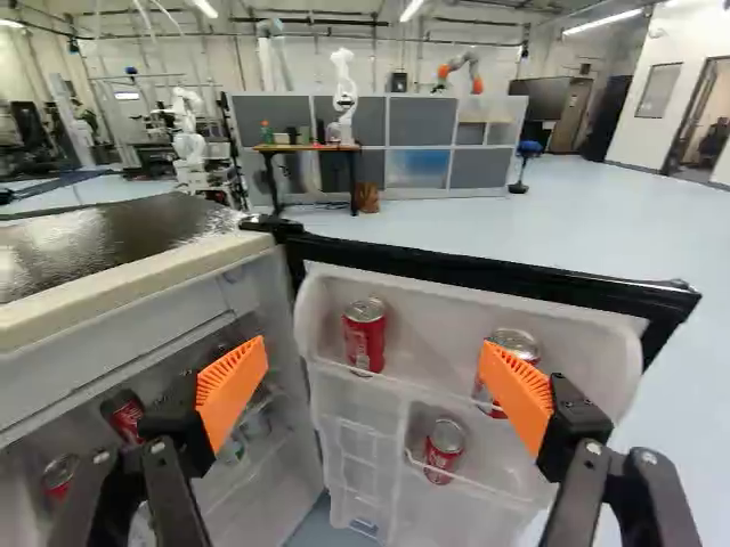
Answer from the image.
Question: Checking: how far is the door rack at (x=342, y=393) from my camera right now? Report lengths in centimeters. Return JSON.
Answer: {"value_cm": 44}

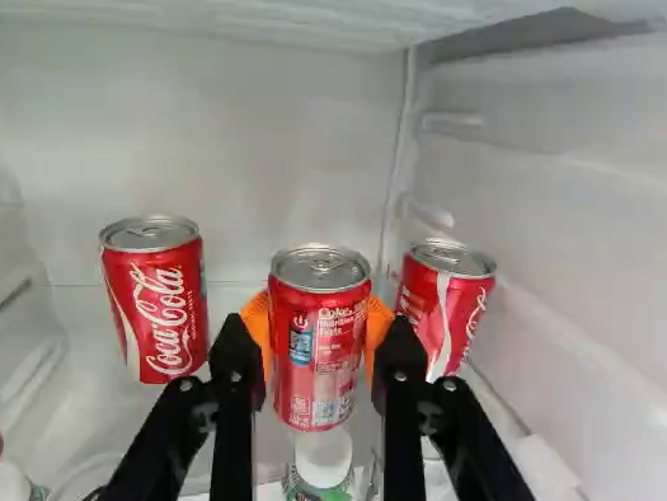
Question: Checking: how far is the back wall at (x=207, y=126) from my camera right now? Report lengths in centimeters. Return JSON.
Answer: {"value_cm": 29}

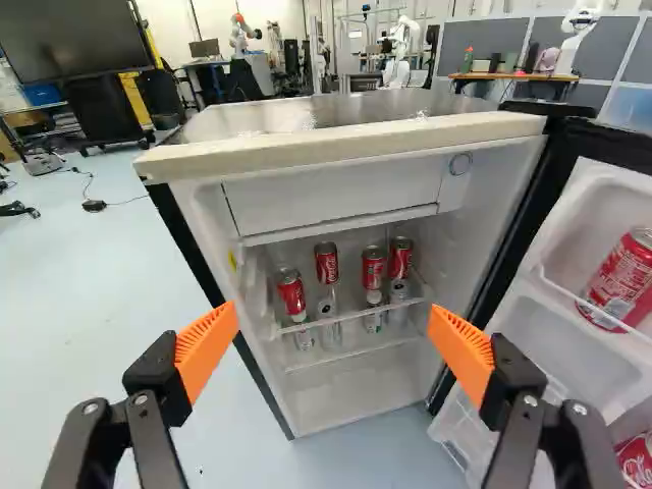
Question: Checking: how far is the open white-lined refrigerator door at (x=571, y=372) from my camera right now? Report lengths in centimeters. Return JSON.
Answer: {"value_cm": 31}

